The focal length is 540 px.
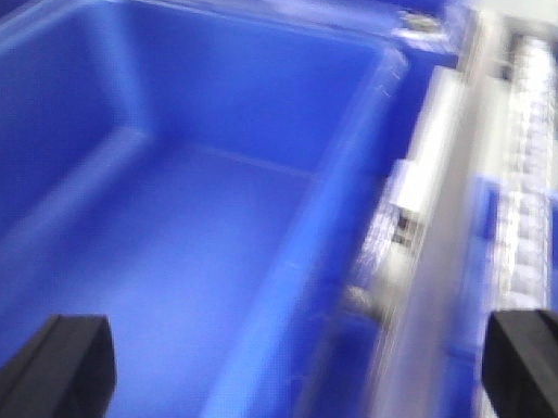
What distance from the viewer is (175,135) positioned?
1.965 feet

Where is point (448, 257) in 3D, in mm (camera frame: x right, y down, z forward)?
(150, 43, 472)

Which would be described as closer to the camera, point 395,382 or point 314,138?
point 395,382

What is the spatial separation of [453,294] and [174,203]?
0.901 ft

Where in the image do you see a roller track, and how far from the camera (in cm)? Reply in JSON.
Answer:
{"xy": [528, 175], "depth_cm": 60.4}

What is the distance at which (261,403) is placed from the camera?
23.5 centimetres

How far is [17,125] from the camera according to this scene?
472 mm

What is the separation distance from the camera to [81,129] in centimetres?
55.4

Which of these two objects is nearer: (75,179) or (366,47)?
(366,47)

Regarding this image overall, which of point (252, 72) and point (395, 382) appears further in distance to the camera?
point (252, 72)

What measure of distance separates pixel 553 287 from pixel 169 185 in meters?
0.376

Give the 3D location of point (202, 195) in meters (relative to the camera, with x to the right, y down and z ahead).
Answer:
(-0.077, -0.013, 0.542)

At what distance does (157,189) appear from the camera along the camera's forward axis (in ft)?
1.805

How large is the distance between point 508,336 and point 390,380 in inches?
11.21

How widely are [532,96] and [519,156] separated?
6.33 inches

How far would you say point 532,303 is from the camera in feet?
1.506

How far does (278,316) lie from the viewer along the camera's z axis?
24.0 centimetres

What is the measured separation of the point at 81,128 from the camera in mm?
554
